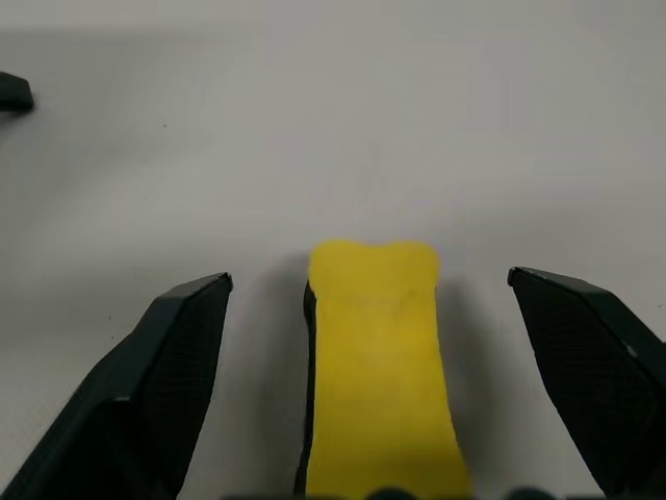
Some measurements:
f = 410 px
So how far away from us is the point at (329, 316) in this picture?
Approximately 103 mm.

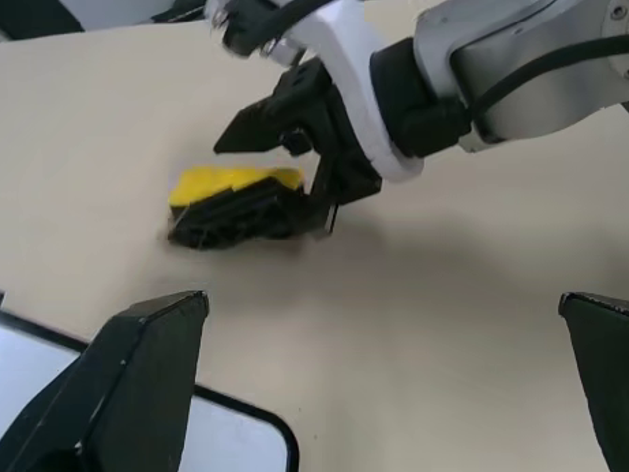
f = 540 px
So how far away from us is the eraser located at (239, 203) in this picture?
Approximately 265 mm.

